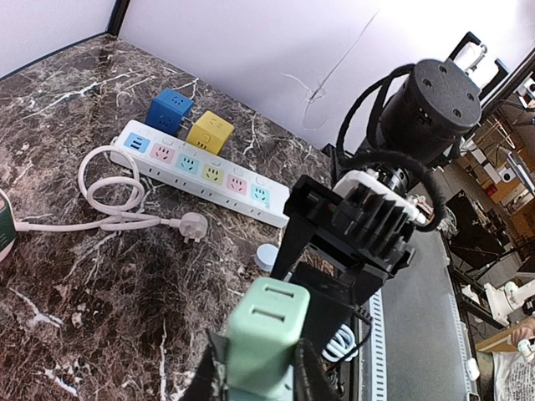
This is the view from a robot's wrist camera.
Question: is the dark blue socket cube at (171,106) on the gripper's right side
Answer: no

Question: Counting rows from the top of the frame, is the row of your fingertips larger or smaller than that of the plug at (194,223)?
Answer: larger

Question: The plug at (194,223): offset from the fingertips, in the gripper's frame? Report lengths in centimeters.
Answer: left: 8.8 cm, down: 8.3 cm and forward: 25.3 cm

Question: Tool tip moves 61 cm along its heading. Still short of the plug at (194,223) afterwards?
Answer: no

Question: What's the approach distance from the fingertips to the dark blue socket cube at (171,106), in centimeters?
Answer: 40.1 cm

